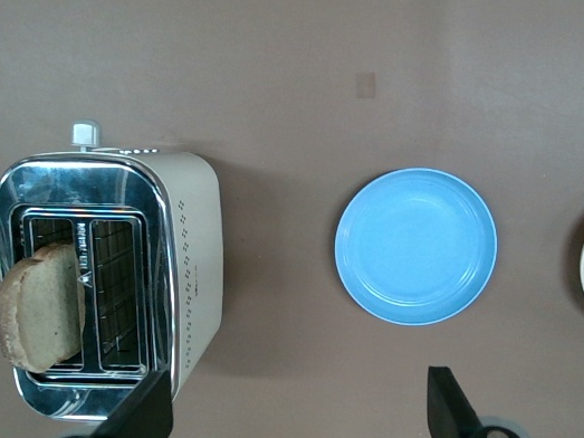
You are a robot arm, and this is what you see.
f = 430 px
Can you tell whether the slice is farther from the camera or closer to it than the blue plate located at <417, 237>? Closer.
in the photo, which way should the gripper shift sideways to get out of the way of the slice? Right.
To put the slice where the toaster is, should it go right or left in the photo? Right.
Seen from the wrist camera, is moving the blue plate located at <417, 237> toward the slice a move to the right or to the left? Left.
